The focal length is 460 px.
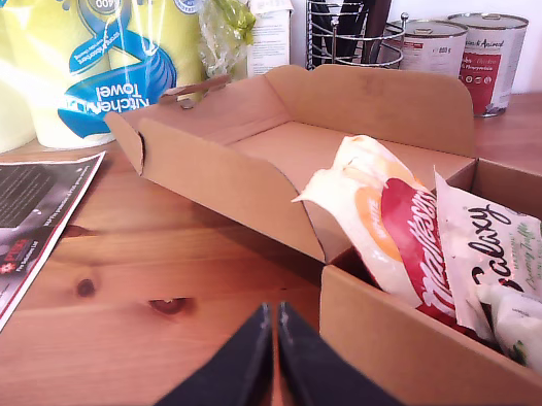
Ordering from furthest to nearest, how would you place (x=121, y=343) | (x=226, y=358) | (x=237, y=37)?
(x=237, y=37) → (x=121, y=343) → (x=226, y=358)

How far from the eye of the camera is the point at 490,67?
2.026 ft

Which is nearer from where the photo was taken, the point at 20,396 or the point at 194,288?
the point at 20,396

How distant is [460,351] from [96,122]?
46.8 centimetres

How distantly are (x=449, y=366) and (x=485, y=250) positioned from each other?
0.078 m

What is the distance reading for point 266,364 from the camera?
0.364 ft

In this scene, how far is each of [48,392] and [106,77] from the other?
1.196 feet

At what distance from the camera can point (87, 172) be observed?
0.500 metres

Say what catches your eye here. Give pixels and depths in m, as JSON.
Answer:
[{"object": "yellow-green-blue towel pack", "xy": [55, 57], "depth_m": 0.508}, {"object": "cream bags", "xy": [417, 243], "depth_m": 0.251}, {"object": "box", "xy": [406, 357], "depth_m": 0.241}]

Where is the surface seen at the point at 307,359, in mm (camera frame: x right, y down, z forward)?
(8, 32, 96)

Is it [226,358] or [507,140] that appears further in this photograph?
[507,140]

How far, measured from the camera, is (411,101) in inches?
15.98

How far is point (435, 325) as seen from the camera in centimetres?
22.6

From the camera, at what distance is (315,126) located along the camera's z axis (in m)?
0.483

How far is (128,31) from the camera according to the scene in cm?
51.0

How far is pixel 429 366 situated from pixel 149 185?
32.9cm

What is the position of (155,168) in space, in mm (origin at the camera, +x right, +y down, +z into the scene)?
(-88, -26, 354)

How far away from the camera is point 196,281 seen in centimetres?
34.1
